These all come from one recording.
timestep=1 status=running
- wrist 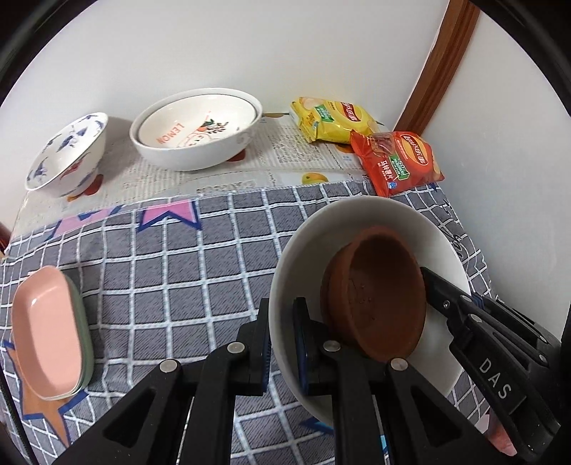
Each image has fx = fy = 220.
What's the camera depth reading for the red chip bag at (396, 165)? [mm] Somewhere near 282 mm.
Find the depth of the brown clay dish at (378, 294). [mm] The brown clay dish at (378, 294) sits about 125 mm away.
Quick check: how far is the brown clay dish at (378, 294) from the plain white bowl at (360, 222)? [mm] I'd say 46 mm.
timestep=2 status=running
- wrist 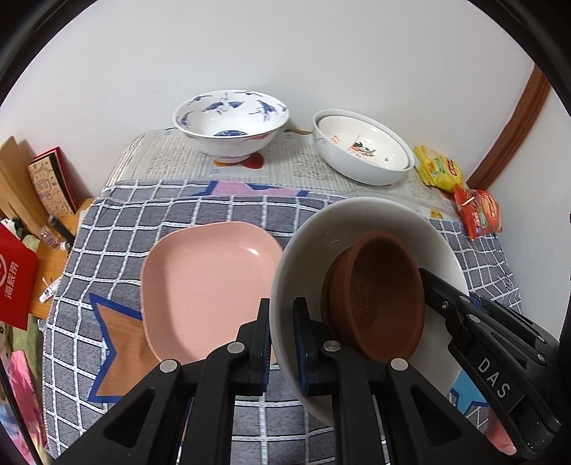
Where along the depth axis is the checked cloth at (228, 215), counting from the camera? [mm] It's about 260 mm away.
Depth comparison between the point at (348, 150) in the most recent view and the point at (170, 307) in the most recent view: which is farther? The point at (348, 150) in the most recent view is further away.
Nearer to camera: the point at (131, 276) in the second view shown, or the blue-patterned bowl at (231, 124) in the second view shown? The point at (131, 276) in the second view shown is in front.
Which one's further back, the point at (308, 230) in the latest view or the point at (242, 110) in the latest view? the point at (242, 110) in the latest view
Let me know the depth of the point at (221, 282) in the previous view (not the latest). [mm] Somewhere near 215 mm.
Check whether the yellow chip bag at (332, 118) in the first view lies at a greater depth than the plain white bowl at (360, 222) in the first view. yes
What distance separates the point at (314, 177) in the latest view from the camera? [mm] 339 mm or so.
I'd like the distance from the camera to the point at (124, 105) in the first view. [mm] Estimated at 256 mm.
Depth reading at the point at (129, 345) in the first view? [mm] Approximately 161 mm.
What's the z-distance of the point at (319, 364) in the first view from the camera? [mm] 71 mm, roughly.
